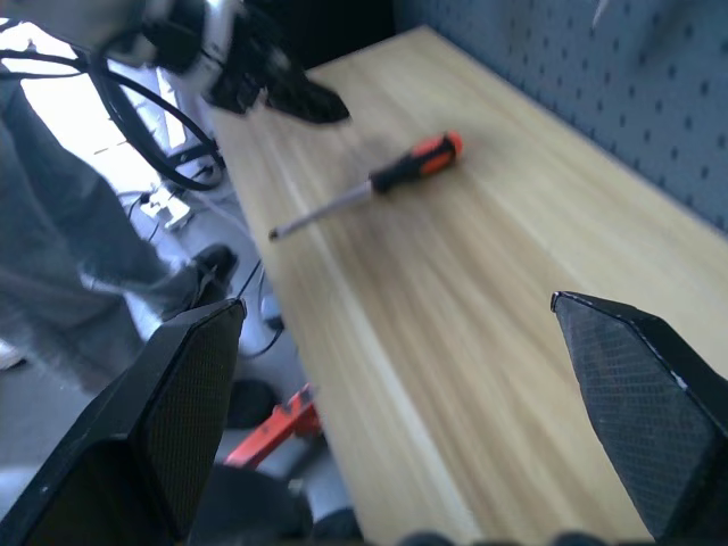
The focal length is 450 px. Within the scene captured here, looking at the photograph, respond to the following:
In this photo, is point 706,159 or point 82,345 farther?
point 82,345

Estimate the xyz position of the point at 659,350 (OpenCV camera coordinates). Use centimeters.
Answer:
(4.7, 1.2, 6.9)

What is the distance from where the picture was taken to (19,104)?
27.31 inches

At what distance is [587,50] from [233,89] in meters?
0.262

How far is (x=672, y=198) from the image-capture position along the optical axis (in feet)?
1.053

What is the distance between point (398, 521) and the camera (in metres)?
0.231

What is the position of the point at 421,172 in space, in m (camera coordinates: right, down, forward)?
(0.052, -0.084, 0.376)

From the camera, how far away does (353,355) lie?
29.4 cm

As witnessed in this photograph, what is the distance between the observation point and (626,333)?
7.6cm

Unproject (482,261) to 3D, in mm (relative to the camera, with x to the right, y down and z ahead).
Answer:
(88, -8, 318)

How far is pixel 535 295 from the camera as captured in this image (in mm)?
294

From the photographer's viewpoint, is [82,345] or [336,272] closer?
[336,272]

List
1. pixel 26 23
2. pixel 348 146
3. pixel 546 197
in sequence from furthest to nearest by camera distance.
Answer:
1. pixel 348 146
2. pixel 546 197
3. pixel 26 23

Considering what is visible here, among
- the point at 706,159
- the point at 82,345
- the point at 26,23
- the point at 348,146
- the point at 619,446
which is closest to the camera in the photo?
the point at 619,446

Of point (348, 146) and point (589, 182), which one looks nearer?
point (589, 182)

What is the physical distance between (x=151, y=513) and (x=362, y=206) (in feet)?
1.063

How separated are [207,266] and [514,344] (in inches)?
41.10

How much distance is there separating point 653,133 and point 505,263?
0.457ft

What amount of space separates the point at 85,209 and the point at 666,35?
885 millimetres

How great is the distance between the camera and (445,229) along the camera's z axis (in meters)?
0.343

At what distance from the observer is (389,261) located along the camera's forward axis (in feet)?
1.099

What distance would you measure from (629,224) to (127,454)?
34.3 cm

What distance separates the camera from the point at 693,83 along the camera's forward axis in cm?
27.1
